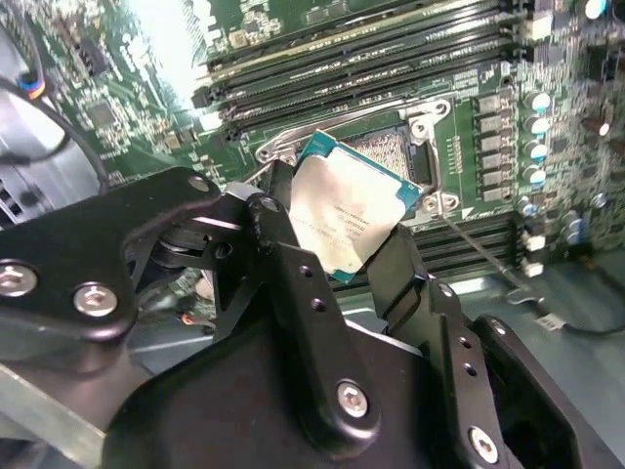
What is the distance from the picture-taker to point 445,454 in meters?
0.07

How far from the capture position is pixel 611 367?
0.19 m

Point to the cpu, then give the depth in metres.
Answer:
(352,209), 0.143 metres

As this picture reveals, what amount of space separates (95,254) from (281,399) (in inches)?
1.62

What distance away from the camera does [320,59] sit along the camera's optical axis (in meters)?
0.18

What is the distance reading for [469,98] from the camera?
19.1cm

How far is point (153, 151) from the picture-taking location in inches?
8.32

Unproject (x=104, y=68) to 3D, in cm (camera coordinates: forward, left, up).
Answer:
(18.7, 10.1, 8.0)

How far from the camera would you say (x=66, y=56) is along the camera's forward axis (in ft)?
0.60

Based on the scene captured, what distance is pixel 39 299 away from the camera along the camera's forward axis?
0.184ft

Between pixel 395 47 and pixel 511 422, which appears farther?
pixel 395 47

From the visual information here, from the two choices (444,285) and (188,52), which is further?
(188,52)

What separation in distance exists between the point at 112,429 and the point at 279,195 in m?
0.08

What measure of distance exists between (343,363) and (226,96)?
0.513 ft

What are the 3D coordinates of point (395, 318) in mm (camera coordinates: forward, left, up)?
(126, -27, -28)

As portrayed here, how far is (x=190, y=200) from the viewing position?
0.10 m

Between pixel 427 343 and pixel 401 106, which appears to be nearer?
pixel 427 343

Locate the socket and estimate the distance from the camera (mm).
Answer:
(395, 147), 203 mm

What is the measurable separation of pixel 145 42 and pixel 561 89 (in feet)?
0.66
